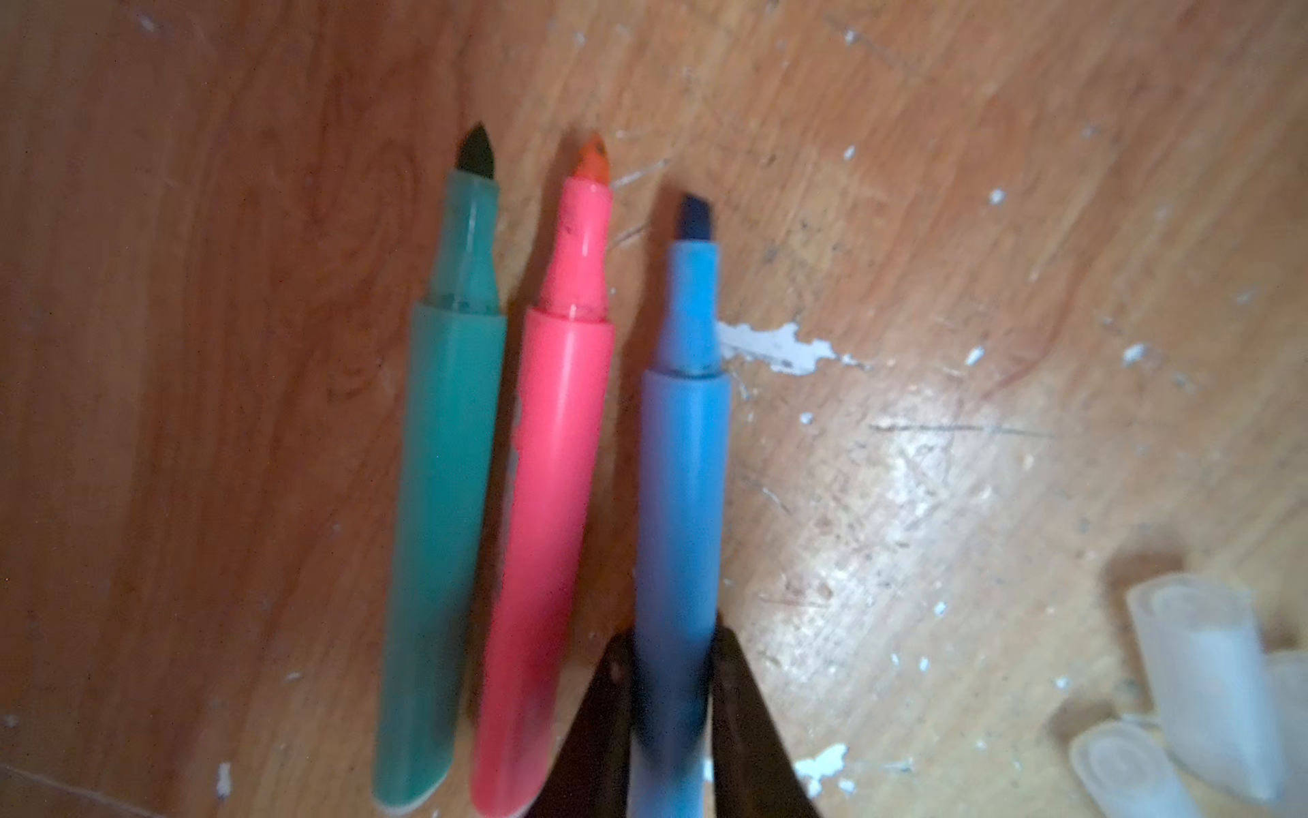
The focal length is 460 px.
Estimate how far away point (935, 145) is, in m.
0.076
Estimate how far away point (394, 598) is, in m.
0.086
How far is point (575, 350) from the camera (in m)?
0.074
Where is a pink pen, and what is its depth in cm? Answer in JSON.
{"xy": [552, 496], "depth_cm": 8.0}
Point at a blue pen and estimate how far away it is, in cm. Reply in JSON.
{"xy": [683, 496], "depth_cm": 7.7}
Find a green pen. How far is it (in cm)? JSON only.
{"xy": [441, 496], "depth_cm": 8.0}
